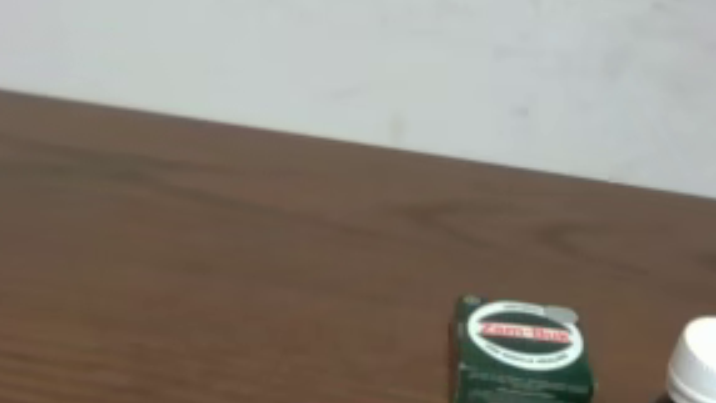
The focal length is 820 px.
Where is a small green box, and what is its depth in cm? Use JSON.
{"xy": [524, 371], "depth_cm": 36.8}
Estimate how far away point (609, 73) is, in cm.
56.8
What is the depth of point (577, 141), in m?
0.598
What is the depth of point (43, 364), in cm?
36.4
